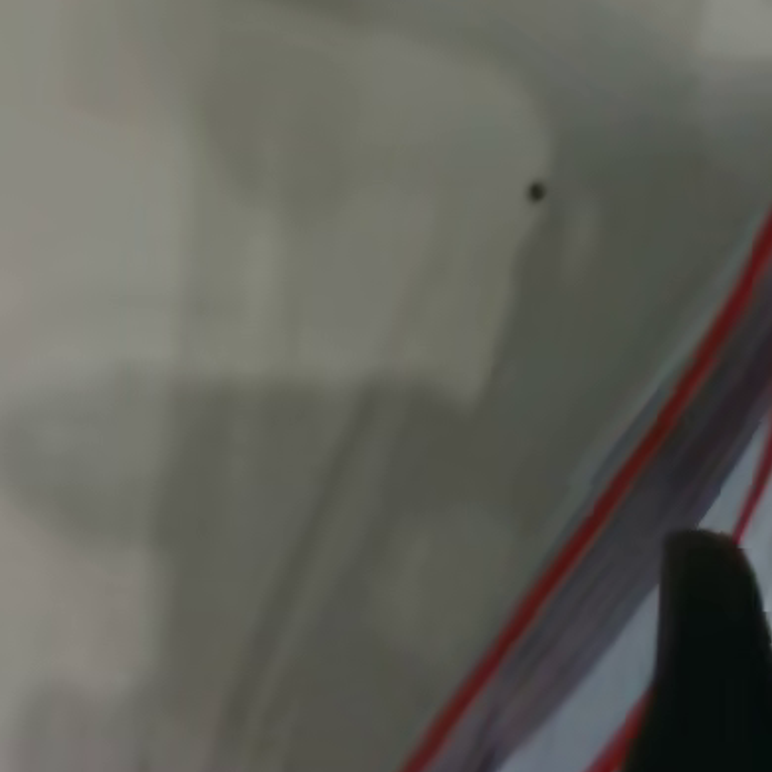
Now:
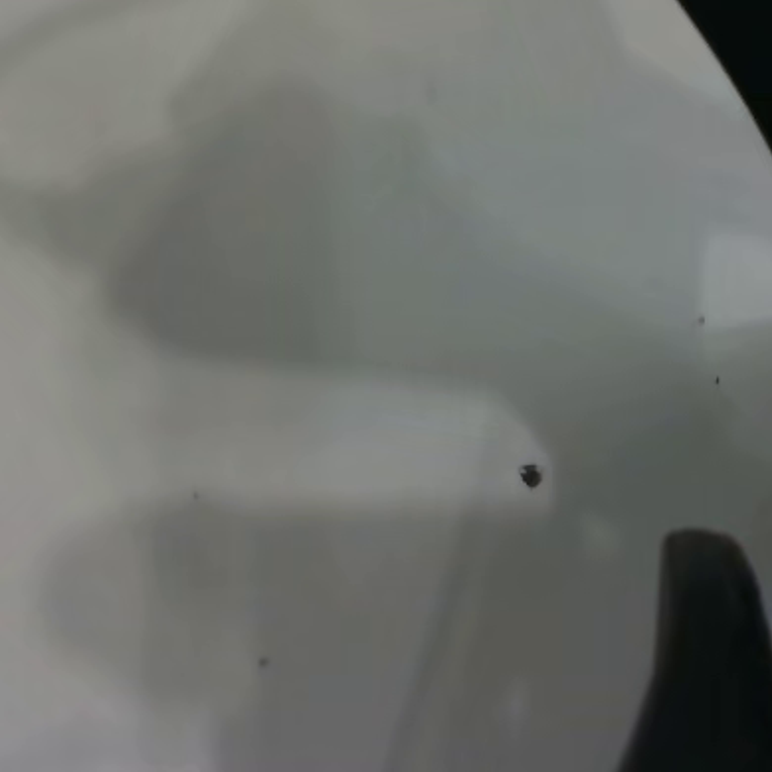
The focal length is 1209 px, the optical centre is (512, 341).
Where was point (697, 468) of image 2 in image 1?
[682, 186]
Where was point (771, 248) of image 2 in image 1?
out of view
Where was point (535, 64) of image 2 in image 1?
out of view
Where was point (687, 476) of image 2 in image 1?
[673, 192]
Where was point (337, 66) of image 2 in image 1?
out of view
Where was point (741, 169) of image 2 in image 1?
out of view
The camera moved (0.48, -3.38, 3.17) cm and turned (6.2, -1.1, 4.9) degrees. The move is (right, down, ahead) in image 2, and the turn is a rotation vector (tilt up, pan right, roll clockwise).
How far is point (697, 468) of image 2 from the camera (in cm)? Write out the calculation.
In image 1: (682, 186)
Lens distortion: small
With the camera's turn undone = (682, 186) rotated by (-6.2, 1.1, -4.9) degrees = (696, 302)
Parallax in y = 302 - 468 = -166 px
Pixels from centre = 302 - 341 = -39 px
Depth = (focal length × move down - pixels from centre × move ahead) / parallax = (1209 × (-3.38) - (-39) × 3.17) / (-166) = (-4086.42 - (-123.63)) / (-166) = -3962.79 / (-166) = 23.9 cm
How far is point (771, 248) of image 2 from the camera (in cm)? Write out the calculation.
In image 1: out of view, so can't triangulate
Depth ≈ 24.9 cm
